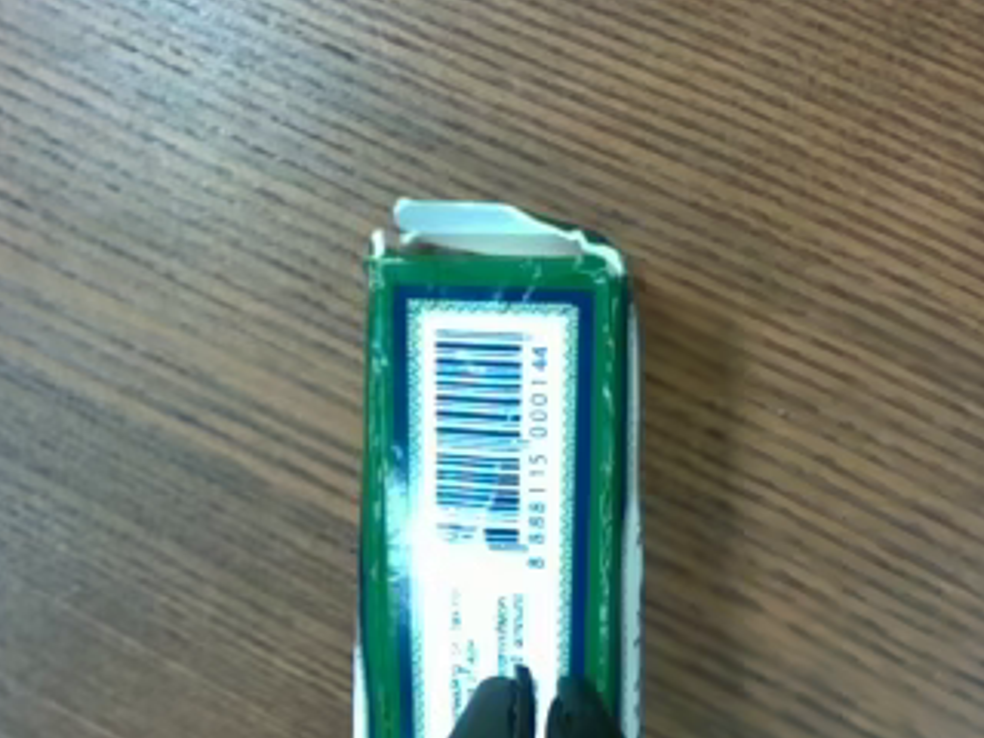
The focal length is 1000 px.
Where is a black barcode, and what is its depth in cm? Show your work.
Pixel: (475, 349)
Edge pixels: (481, 330), (481, 542)
Span in the image = 542 - 330 = 212 px
True span: about 2.3 cm
Depth = focal length * true span / span in the image = 1000 * 2.3 / 212 = 10.8 cm
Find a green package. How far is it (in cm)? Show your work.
Pixel: (502, 524)
Edge pixels: (361, 539), (637, 544)
Span in the image = sqrt((637 - 361)^2 + (544 - 539)^2) = 276 px
True span: about 3.0 cm
Depth = focal length * true span / span in the image = 1000 * 3.0 / 276 = 10.9 cm
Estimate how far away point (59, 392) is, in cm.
14.6
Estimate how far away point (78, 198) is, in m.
0.14
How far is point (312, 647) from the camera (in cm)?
14.4
